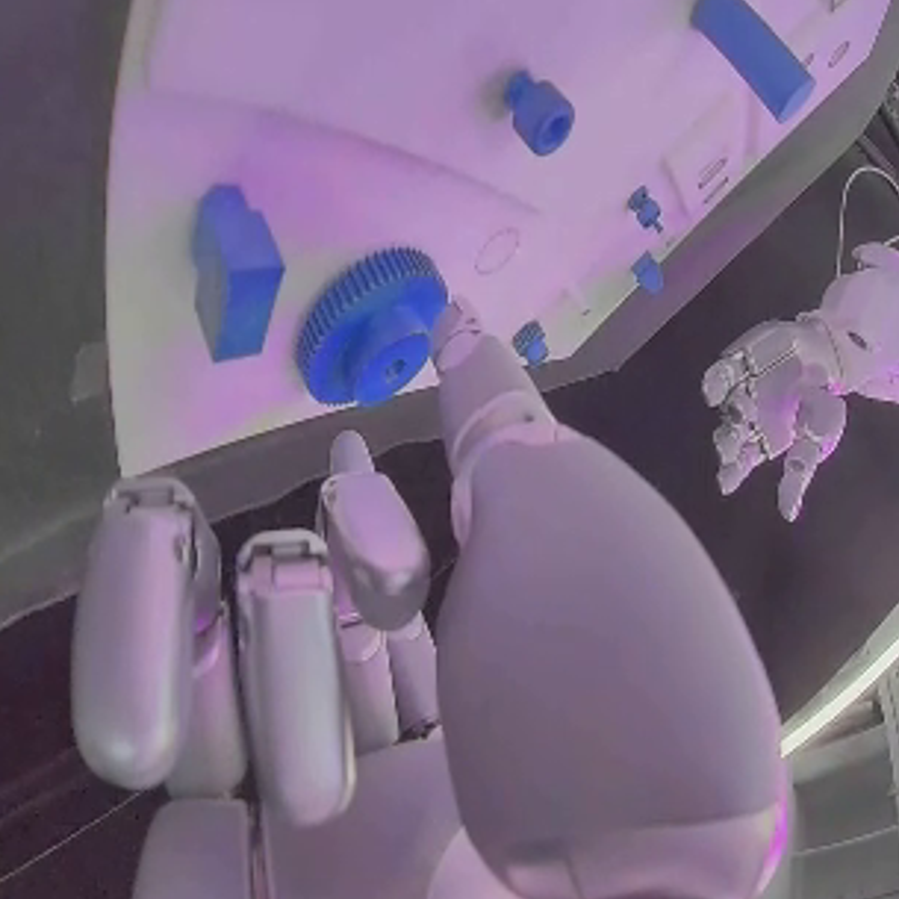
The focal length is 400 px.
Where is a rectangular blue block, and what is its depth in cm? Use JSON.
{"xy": [231, 269], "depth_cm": 6.0}
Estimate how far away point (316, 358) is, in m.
0.121
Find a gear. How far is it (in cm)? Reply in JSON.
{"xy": [375, 325], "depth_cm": 12.3}
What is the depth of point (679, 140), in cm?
15.5
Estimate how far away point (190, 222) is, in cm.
6.8
